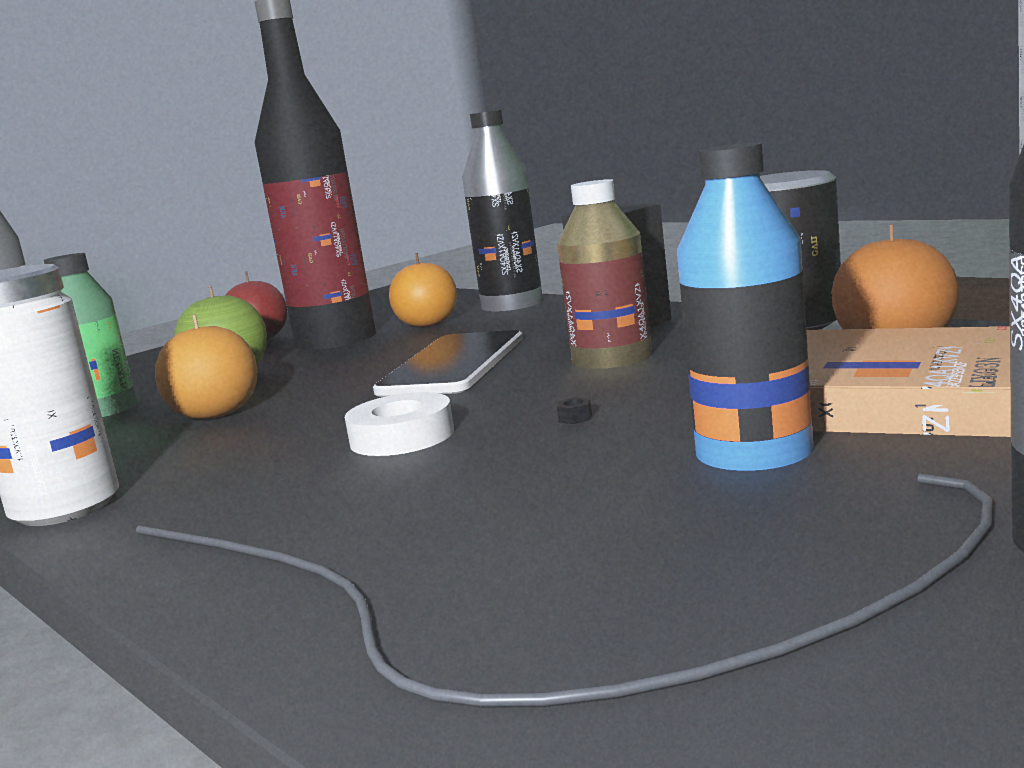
Q: How far back from the point at (610, 232) is the bottle at pixel (308, 197) along the optical axis?
A: 7.1 inches
Q: If I drew a straight line from the point at (529, 498) to the point at (751, 409), how long would it be?
A: 4.6 inches
Q: How far is the point at (791, 385) from me, looking through this camera?
A: 19.7 inches
Q: What's the range from the camera to the point at (708, 433)?
A: 20.4 inches
Q: I'd like to know which is nearer the camera: the point at (751, 409) or the point at (313, 695).
A: the point at (313, 695)
Q: Of the two, the point at (148, 388) and the point at (529, 498), which is closest to the camera?
A: the point at (529, 498)
